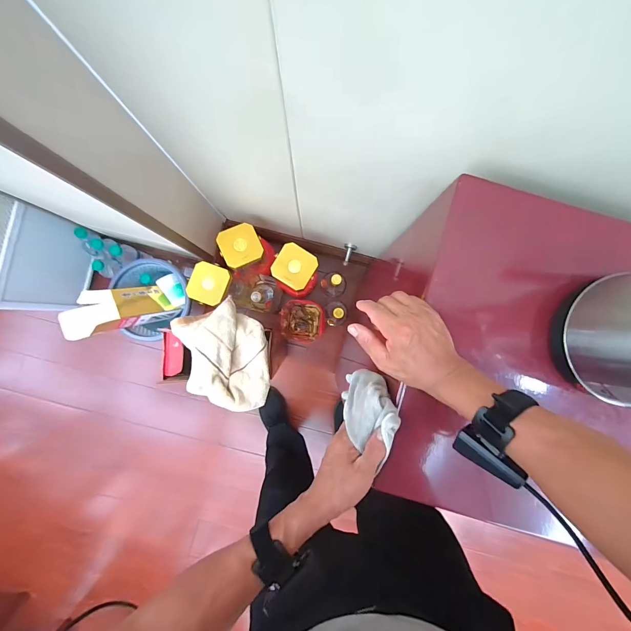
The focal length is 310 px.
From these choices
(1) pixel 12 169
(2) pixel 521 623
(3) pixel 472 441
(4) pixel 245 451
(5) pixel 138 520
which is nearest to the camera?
(3) pixel 472 441

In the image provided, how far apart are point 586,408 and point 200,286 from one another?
887mm

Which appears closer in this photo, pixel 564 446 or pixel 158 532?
pixel 564 446

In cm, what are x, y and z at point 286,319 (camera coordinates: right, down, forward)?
(-11.0, 1.6, 114.1)

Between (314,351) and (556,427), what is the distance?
3.419 feet

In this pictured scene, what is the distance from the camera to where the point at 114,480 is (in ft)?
5.490

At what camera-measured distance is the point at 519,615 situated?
4.304 ft

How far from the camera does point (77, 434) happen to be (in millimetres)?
1681

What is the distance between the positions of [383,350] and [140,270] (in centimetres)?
86.2

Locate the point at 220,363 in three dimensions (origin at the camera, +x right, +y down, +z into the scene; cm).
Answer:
(-21.4, 10.9, 69.1)

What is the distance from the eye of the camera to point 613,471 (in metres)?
0.224

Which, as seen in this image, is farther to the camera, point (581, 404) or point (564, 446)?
point (581, 404)

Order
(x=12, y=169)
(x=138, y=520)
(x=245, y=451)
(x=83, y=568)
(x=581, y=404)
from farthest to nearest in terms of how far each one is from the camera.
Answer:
(x=245, y=451) → (x=138, y=520) → (x=83, y=568) → (x=12, y=169) → (x=581, y=404)

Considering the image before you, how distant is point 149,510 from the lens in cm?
171.2

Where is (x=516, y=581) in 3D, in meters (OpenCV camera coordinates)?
(0.882, 1.170, 1.347)

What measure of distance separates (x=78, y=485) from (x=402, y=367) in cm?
199.7

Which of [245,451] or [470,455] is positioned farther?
[245,451]

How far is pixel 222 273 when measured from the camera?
89.9 cm

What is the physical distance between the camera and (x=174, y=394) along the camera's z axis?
1.944m

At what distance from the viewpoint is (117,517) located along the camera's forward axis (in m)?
1.617

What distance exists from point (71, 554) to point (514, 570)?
6.714ft

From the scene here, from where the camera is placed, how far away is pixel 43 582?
1.374 meters

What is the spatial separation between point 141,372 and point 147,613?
5.623ft
